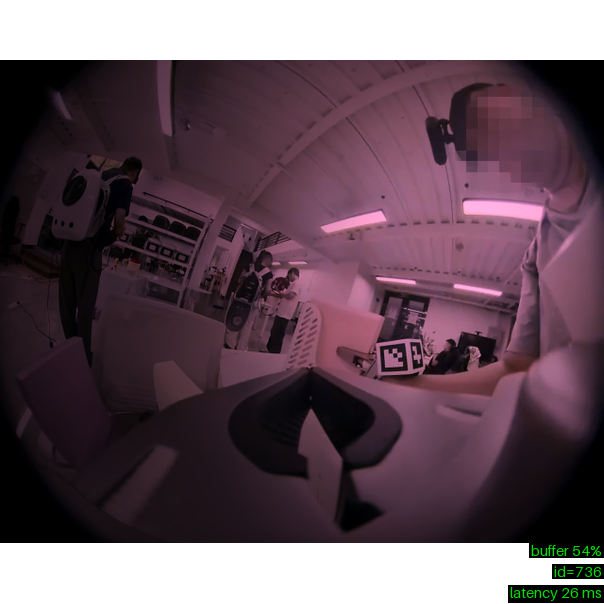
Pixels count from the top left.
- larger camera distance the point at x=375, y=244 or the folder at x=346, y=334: The point at x=375, y=244.
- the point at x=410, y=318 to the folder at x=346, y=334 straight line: 541 centimetres.
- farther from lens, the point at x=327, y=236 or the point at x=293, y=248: The point at x=293, y=248.
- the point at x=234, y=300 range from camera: 188 centimetres.
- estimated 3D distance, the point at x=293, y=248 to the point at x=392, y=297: 409 centimetres.
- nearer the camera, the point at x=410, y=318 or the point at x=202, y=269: The point at x=202, y=269.
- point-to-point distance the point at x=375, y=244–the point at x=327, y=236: 124 centimetres.
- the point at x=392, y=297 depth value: 499 centimetres.
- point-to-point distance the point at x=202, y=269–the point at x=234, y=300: 140 centimetres.
